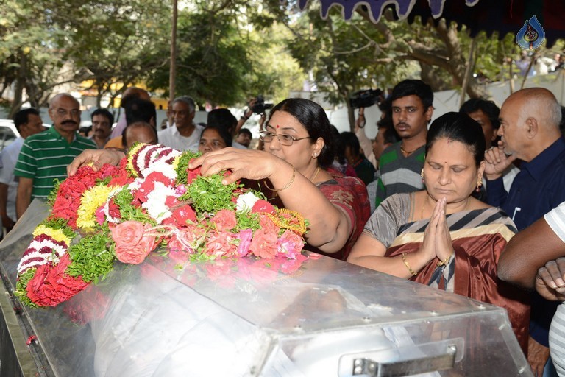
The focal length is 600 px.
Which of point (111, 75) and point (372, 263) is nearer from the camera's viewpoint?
point (372, 263)

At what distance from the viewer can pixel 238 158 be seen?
2.02 meters

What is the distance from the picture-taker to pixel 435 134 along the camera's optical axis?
2.62 m

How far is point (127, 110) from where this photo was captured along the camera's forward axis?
5656mm

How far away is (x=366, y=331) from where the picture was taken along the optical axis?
138cm

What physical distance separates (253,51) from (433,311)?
846 inches

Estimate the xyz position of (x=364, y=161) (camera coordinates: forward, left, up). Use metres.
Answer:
(6.33, -0.87, 0.28)

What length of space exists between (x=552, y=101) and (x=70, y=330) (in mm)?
2645

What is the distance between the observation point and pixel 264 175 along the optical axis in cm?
210

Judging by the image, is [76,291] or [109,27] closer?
[76,291]

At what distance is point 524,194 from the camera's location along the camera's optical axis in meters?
3.22

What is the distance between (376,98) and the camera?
7.04 m

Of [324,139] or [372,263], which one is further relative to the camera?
[324,139]

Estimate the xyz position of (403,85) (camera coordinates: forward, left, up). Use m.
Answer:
(4.30, -0.87, 0.74)

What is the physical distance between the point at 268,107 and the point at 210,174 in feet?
17.3

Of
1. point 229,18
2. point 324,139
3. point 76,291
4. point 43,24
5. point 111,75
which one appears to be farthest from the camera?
point 111,75

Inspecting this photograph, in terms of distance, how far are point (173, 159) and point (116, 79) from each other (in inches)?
803

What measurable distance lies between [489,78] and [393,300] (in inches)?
470

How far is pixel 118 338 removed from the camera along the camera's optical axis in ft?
6.07

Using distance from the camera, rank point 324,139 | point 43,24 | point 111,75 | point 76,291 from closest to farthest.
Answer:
1. point 76,291
2. point 324,139
3. point 43,24
4. point 111,75

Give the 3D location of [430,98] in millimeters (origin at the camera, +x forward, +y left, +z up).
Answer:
(4266, -1060, 645)

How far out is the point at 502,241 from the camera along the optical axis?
95.5 inches

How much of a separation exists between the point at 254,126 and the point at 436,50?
1935cm
